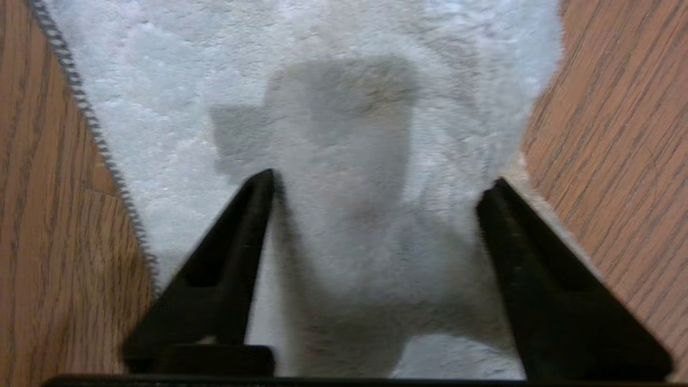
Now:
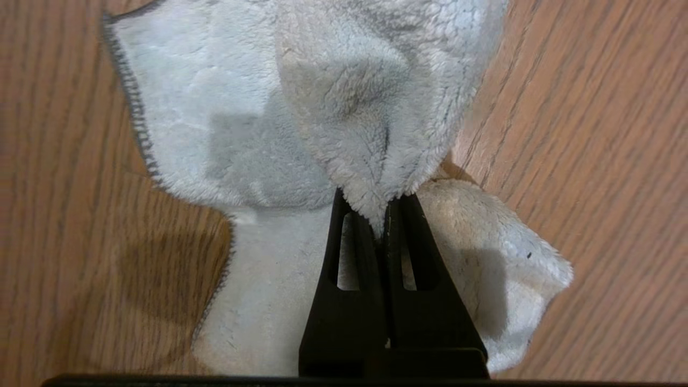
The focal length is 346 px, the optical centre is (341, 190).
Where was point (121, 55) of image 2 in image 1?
[69, 53]
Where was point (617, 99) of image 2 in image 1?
[666, 107]
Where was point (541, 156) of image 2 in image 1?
[571, 174]
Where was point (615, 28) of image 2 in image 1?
[668, 20]
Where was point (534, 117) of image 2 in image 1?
[564, 129]
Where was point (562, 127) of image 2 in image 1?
[597, 140]
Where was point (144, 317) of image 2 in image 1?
[113, 350]
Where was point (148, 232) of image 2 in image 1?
[114, 256]
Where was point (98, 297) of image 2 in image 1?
[61, 327]
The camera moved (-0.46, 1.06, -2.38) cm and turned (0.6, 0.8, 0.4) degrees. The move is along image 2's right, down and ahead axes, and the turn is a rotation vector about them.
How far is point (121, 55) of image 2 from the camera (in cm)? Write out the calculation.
In image 1: (69, 53)
Lens distortion: small
Corrected for the turn = (69, 53) rotated by (-0.6, -0.8, -0.4) degrees = (61, 58)
Shift in x = 61 - 121 = -60 px
Pixels from centre = 61 - 341 = -280 px
Depth = (focal length · move right - pixels from centre · move ahead) / shift = (346 · (-0.46) - (-280) · (-2.38)) / (-60) = (-159.16 - 666.4) / (-60) = -825.56 / (-60) = 13.8 cm
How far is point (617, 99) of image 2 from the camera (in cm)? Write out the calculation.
In image 1: (666, 107)
Lens distortion: too large to triangulate
Depth ≈ 15.3 cm
